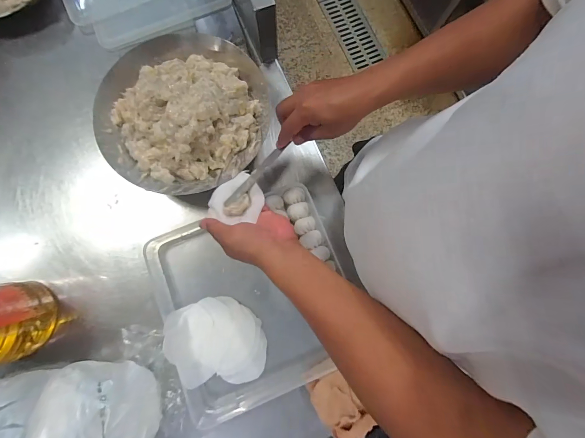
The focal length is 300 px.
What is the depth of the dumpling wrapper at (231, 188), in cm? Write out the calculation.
Edge pixels: (208, 202), (264, 201)
Real size ≈ 8.7 cm
Size in pixels = sqrt((264 - 208)^2 + (202 - 201)^2) = 56 px
Depth = focal length * real size / size in pixels = 300 * 8.7 / 56 = 46.6 cm
